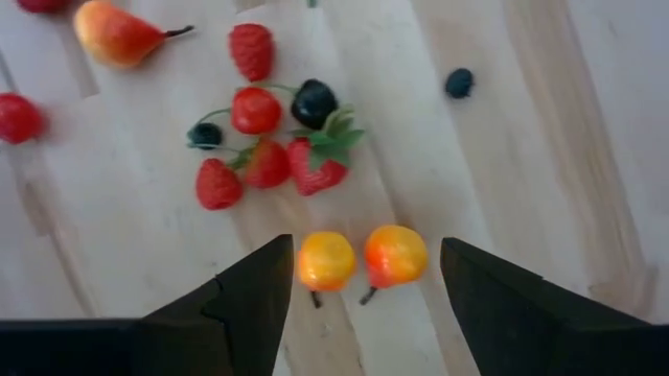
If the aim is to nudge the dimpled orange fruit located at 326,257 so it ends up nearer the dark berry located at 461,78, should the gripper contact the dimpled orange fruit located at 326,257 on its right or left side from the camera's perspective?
left

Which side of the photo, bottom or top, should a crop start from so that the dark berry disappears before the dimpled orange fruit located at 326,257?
top

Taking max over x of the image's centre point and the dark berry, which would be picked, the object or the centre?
the object

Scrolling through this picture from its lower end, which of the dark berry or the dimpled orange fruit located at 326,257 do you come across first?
the dimpled orange fruit

